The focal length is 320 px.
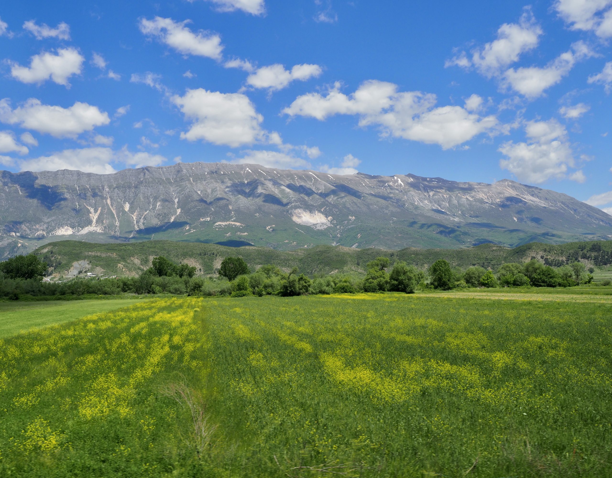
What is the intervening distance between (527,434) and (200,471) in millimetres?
10453

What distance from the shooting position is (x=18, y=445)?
1062 cm

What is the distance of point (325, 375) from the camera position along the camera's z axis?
17.0 m

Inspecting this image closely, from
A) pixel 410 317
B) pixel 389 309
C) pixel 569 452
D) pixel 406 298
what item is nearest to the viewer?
pixel 569 452

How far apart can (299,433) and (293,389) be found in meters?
3.83

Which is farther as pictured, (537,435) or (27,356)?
(27,356)

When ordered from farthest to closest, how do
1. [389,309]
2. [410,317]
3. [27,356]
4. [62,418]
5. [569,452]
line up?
1. [389,309]
2. [410,317]
3. [27,356]
4. [62,418]
5. [569,452]

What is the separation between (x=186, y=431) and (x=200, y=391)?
13.5 ft

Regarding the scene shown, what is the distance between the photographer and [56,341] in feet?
91.5

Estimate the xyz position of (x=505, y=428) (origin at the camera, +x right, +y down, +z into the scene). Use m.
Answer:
(6.90, 6.58, 11.15)

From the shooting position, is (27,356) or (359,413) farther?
(27,356)

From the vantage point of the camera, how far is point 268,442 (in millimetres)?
10797

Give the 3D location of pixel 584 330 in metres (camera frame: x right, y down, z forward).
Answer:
(23.94, 7.91, 27.66)

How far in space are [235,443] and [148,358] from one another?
509 inches

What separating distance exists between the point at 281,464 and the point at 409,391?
7027 millimetres

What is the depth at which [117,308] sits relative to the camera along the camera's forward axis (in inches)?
2480

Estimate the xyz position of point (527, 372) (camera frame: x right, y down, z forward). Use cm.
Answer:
(1134, 687, 1650)

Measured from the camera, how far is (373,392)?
46.9 ft

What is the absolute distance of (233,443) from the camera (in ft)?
35.0

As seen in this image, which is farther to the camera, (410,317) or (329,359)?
(410,317)

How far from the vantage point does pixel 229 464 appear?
956 cm

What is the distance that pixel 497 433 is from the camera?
35.4ft

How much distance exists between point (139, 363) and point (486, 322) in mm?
32838
